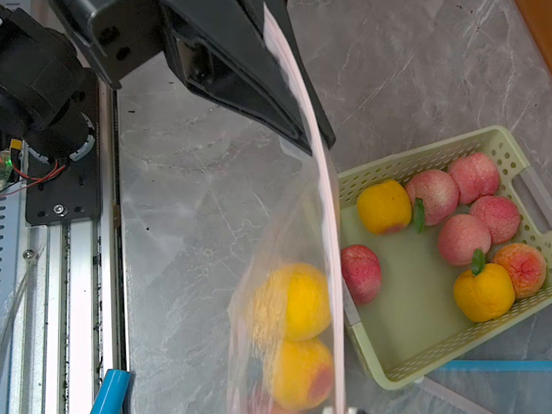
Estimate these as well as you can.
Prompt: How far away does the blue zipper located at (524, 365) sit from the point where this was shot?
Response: It's roughly 39.6 cm from the lens.

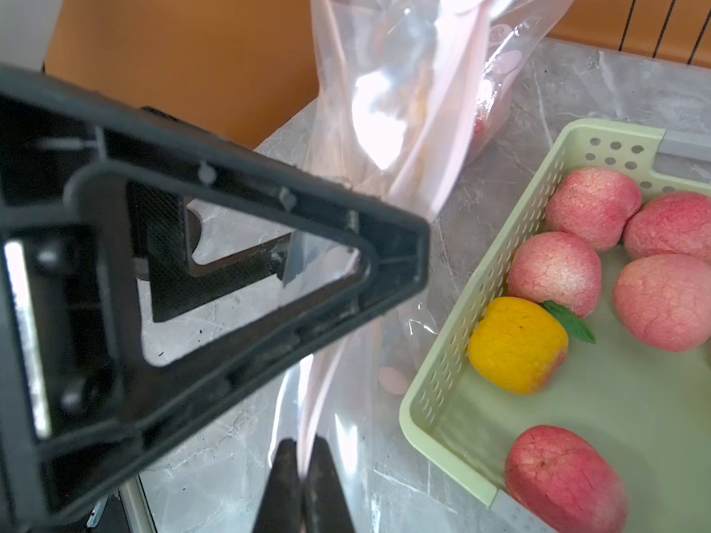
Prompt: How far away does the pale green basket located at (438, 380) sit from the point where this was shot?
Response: It's roughly 29.5 cm from the lens.

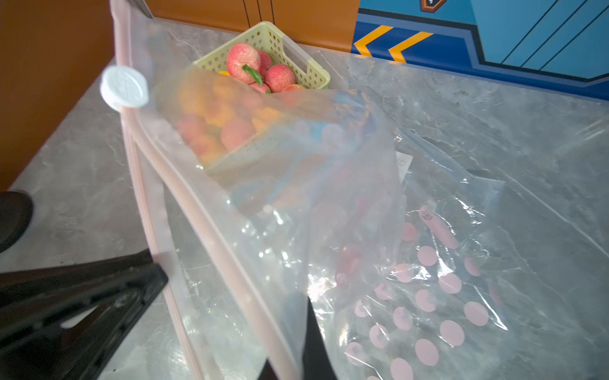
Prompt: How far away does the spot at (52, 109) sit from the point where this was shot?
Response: It's roughly 48.8 cm from the lens.

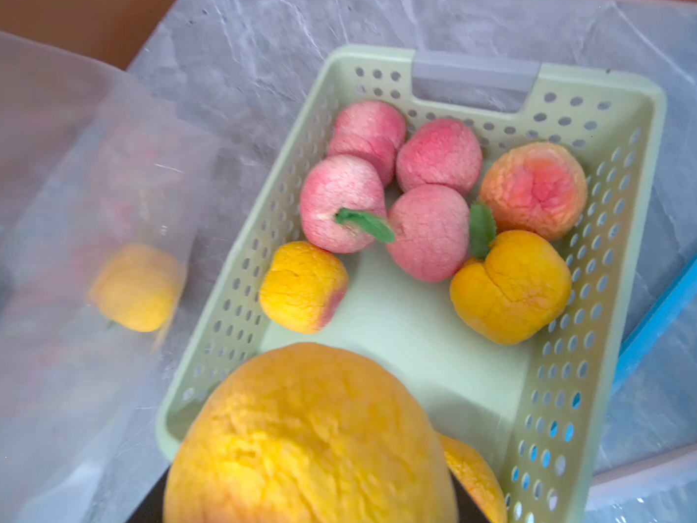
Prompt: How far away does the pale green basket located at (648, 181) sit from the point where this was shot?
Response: It's roughly 19.4 cm from the lens.

